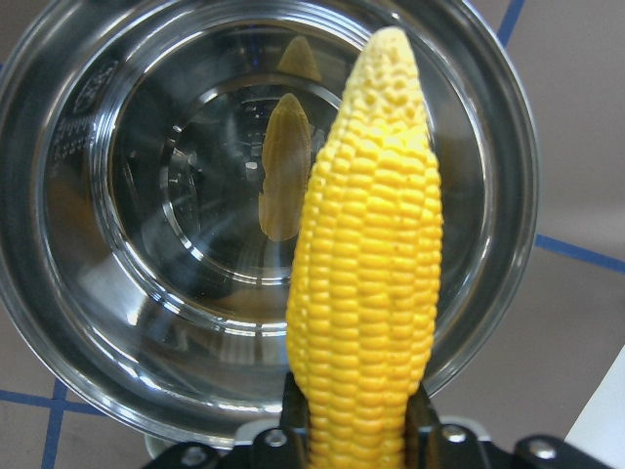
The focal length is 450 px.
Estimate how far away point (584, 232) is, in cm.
37.0
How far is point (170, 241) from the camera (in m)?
0.29
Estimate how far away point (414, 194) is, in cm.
12.3
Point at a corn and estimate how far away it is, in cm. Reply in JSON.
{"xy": [363, 297], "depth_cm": 12.5}
